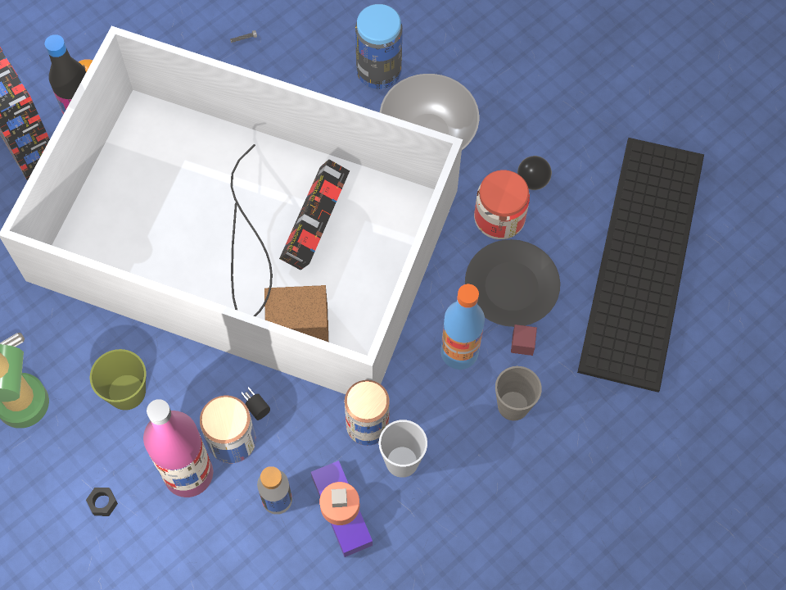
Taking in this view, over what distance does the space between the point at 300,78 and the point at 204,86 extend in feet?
0.637

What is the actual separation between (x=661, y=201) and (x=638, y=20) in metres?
0.370

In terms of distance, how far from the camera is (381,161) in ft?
7.263

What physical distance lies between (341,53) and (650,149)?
22.08 inches

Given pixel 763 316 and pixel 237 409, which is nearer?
pixel 237 409

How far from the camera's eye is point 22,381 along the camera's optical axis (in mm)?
1990

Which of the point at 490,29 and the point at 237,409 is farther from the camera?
the point at 490,29

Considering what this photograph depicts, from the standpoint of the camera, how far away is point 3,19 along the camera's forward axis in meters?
2.368

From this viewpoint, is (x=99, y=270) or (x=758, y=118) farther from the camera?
(x=758, y=118)

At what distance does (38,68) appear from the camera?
2.328 m

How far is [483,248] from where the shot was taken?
2.177 metres

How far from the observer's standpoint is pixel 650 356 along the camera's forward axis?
6.909ft

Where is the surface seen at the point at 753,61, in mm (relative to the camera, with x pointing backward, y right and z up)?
(-2346, 632, 409)

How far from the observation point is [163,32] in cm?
235.9

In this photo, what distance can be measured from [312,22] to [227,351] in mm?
636

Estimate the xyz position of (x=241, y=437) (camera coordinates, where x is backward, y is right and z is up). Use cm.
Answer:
(-196.1, -22.1, -20.9)

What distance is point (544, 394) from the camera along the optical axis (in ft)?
6.881
